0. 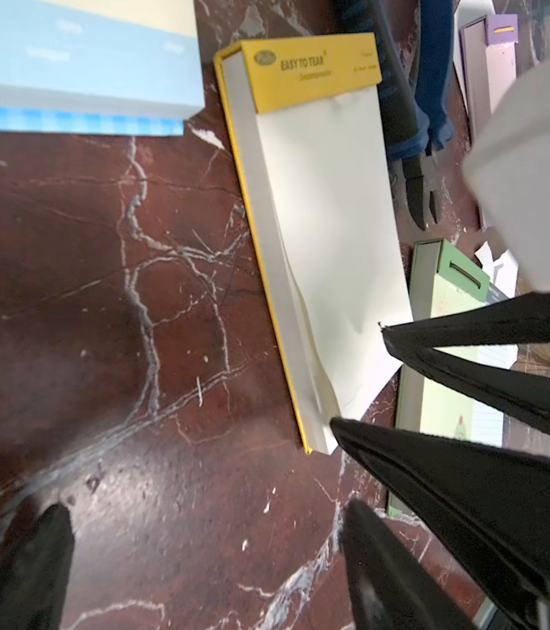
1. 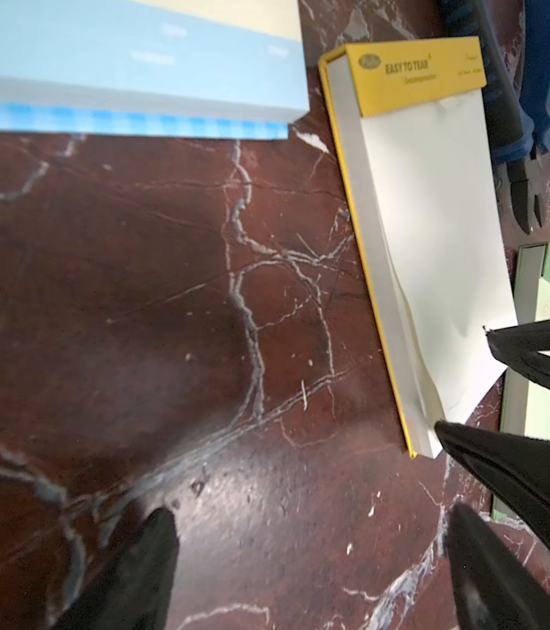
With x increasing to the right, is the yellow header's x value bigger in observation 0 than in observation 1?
no

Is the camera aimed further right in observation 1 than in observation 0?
no

